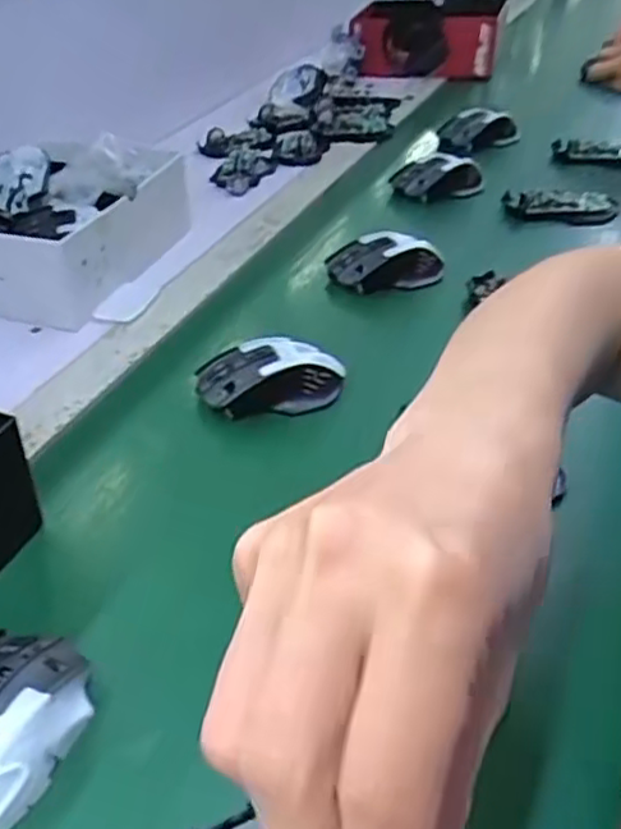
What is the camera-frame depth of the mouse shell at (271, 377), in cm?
61.8
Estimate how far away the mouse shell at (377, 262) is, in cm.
75.1
